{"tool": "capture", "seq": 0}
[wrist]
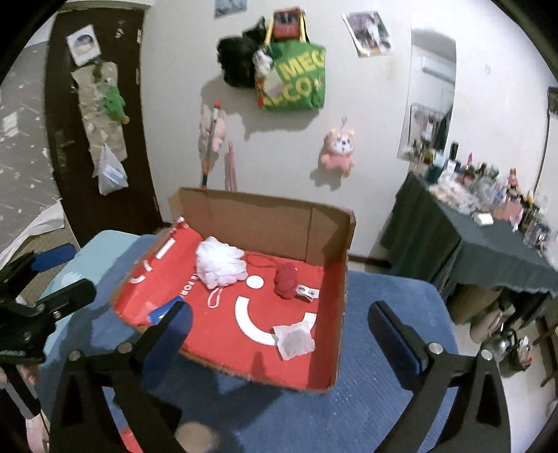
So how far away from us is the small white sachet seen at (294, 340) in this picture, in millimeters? roughly 294 mm
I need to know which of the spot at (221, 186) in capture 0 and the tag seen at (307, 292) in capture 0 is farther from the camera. the spot at (221, 186) in capture 0
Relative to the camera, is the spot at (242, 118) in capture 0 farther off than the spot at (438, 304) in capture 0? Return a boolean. true
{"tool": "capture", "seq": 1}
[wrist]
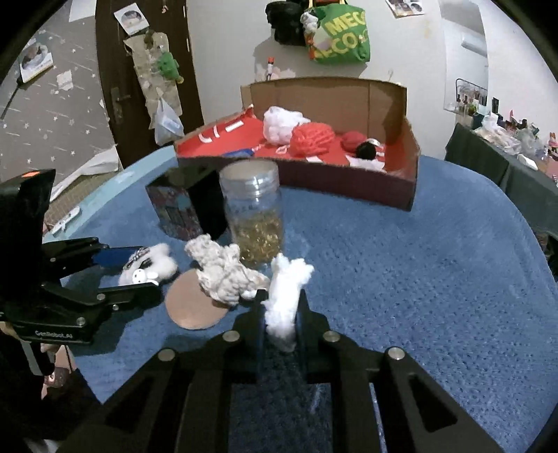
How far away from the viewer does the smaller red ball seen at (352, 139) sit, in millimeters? roughly 331 mm
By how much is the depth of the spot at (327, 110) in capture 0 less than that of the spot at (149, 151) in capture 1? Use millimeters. 205 mm
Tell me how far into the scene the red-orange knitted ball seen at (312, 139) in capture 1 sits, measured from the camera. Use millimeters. roughly 301 mm
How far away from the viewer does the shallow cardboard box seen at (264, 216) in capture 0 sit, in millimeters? roughly 399 mm
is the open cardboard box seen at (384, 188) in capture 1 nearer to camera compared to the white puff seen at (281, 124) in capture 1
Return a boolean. true
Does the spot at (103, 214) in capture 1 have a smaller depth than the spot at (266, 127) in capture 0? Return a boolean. true
